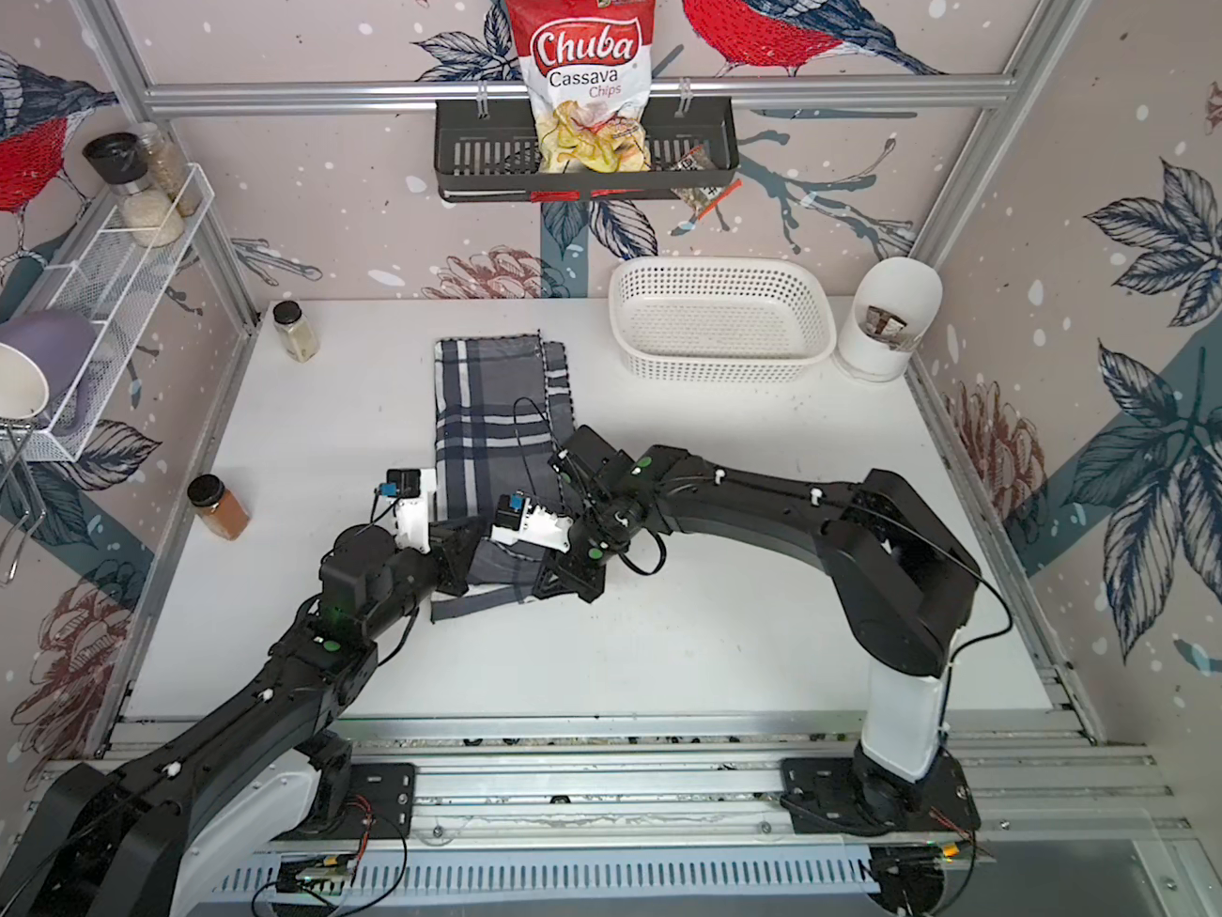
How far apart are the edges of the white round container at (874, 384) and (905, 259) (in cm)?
20.4
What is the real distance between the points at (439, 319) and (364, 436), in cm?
27.5
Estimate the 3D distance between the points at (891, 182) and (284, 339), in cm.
102.8
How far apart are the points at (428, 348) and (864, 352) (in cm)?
70.9
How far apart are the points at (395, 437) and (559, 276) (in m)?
0.42
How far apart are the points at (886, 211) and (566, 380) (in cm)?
61.6
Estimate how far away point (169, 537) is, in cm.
101.4
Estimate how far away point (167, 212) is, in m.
0.84
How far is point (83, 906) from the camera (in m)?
0.42
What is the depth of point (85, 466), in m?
0.87
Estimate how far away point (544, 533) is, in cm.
78.3
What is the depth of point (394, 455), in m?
1.03
